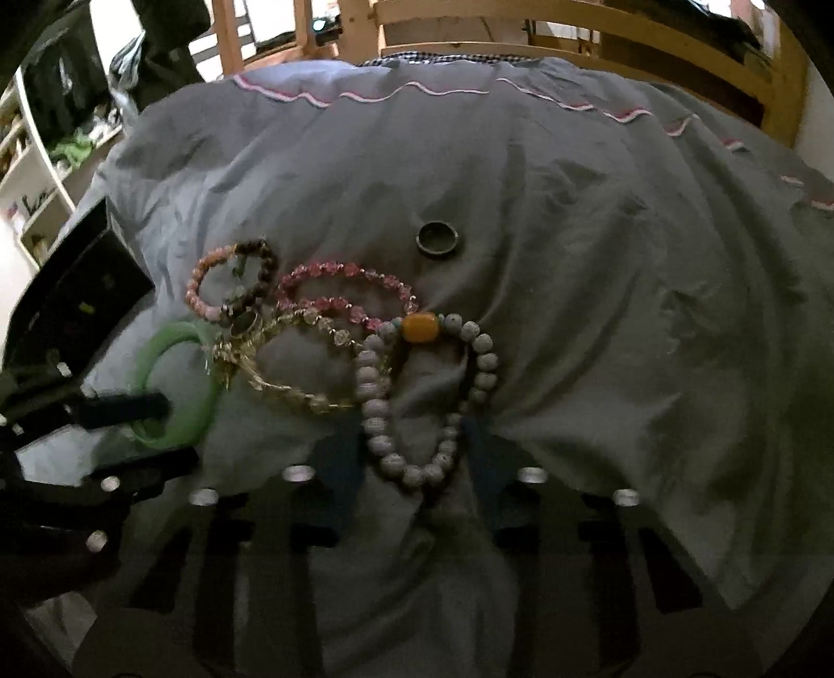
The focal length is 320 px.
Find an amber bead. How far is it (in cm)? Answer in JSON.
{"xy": [421, 328], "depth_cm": 12.7}
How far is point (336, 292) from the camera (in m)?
0.15
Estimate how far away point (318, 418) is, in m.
0.12
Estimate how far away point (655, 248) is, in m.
0.12
